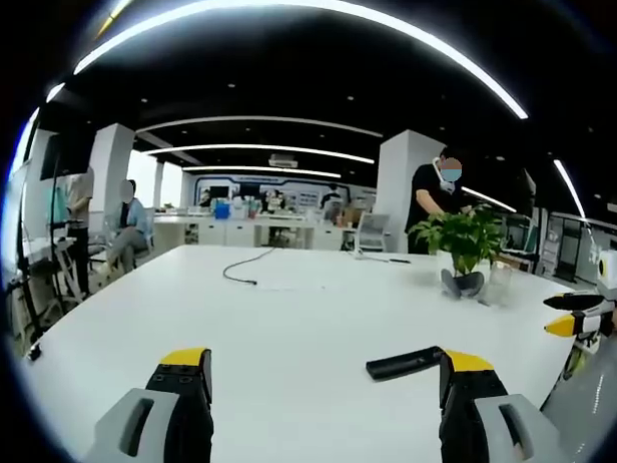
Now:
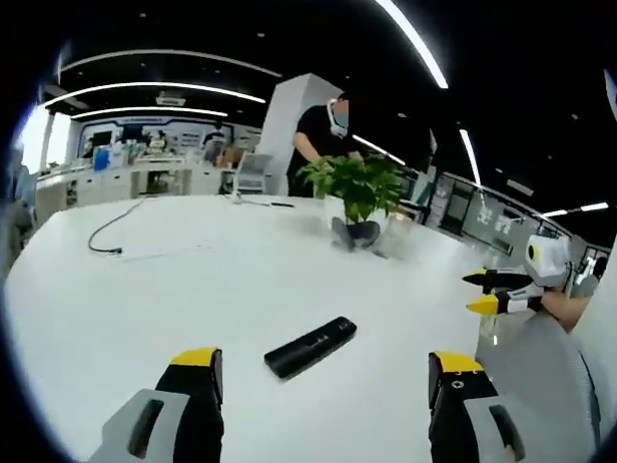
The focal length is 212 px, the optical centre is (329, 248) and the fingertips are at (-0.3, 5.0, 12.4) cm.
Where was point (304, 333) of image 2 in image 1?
[402, 353]
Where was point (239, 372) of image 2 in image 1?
[344, 372]
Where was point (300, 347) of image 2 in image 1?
[397, 362]
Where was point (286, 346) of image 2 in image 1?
[386, 359]
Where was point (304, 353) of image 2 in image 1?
[400, 366]
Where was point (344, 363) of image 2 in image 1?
[432, 379]
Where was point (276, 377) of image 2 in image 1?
[373, 380]
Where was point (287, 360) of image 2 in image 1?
[384, 369]
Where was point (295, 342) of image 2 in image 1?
[394, 358]
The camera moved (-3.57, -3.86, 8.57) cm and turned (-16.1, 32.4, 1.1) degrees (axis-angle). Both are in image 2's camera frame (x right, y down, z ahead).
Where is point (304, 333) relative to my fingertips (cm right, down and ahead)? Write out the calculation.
Same point in image 1: (402, 353)
Lens distortion: too large to triangulate
Estimated depth ≈ 29.2 cm
Right of the camera ≈ -3.7 cm
Down from the camera ≈ 12.4 cm
Offset = (right, down, depth) - fingertips = (-3.7, 12.4, 29.2) - (-0.3, 5.0, 12.4) = (-3.4, 7.4, 16.8) cm
Between the fingers? no
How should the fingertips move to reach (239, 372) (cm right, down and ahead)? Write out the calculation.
Same point in image 1: (344, 372)
Lens distortion: too large to triangulate
Estimated depth ≈ 20.0 cm
Right of the camera ≈ -10.3 cm
Down from the camera ≈ 14.3 cm
Offset = (right, down, depth) - fingertips = (-10.3, 14.3, 20.0) - (-0.3, 5.0, 12.4) = (-10.0, 9.3, 7.6) cm
Between the fingers? no
